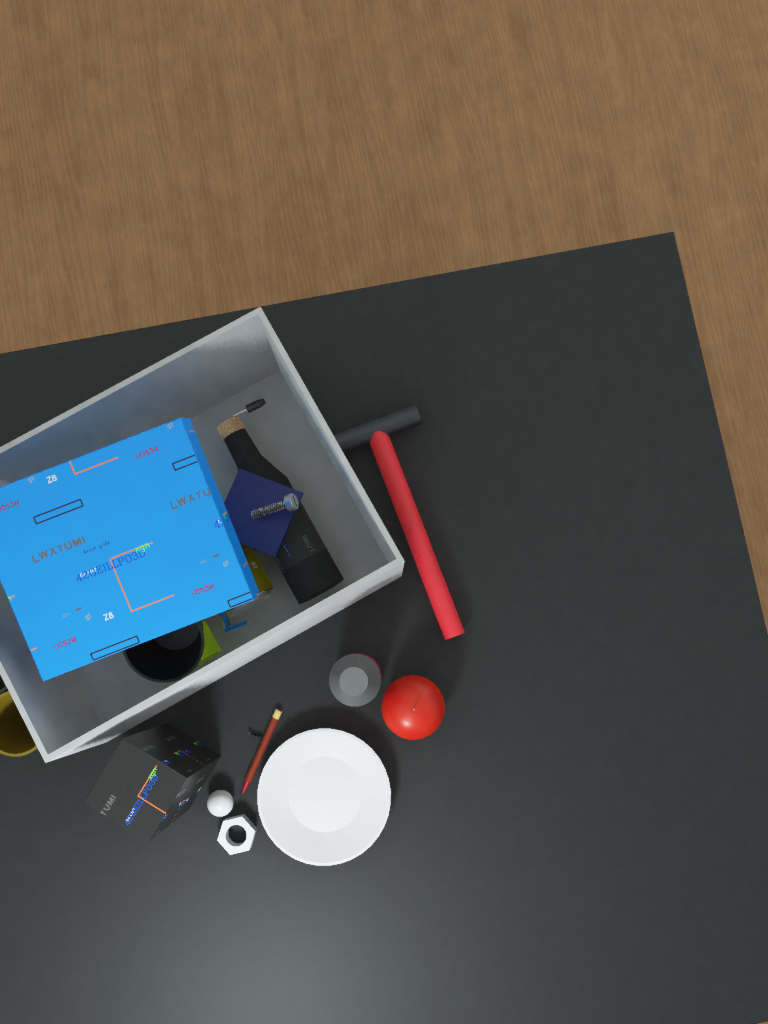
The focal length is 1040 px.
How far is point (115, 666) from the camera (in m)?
1.23
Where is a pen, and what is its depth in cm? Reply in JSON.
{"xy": [261, 749], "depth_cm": 121.4}
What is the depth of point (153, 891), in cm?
120.2
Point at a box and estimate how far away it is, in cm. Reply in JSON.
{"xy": [118, 548], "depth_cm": 102.3}
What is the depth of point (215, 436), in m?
1.27
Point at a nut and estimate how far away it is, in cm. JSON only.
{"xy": [228, 842], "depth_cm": 119.2}
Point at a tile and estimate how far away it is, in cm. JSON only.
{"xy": [257, 497], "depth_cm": 118.6}
